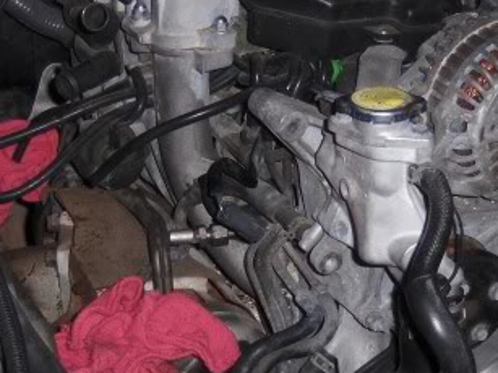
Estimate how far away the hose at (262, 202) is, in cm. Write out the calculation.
Opposite edges: (211, 164), (297, 238)
Physical span ≈ 9.2 cm
Span in the image = √((297 − 211)² + (238 − 164)²) = 113 px
Focal length ≈ 1310 px
Distance from the camera = focal length × physical span / span in the image = 1310 × 9.2 / 113 = 106.7 cm
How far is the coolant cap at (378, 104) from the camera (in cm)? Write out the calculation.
Opposite edges: (343, 104), (423, 104)
Physical span ≈ 6.1 cm
Span in the image = 423 − 343 = 80 px
Distance from the camera = focal length × physical span / span in the image = 1310 × 6.1 / 80 = 99.9 cm
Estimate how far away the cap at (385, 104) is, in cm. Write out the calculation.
Opposite edges: (336, 111), (424, 110)
Physical span ≈ 6.8 cm
Span in the image = √((424 − 336)² + (111 − 110)²) = 88 px
Distance from the camera = focal length × physical span / span in the image = 1310 × 6.8 / 88 = 101.2 cm
